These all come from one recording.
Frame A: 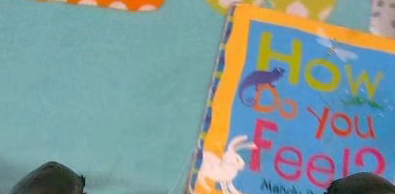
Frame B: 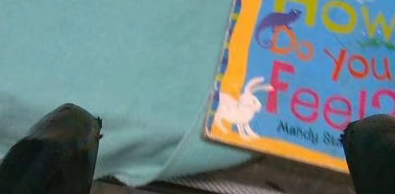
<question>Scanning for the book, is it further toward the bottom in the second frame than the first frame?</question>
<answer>no</answer>
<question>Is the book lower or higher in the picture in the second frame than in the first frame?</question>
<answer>higher</answer>
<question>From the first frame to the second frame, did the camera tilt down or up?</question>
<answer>down</answer>
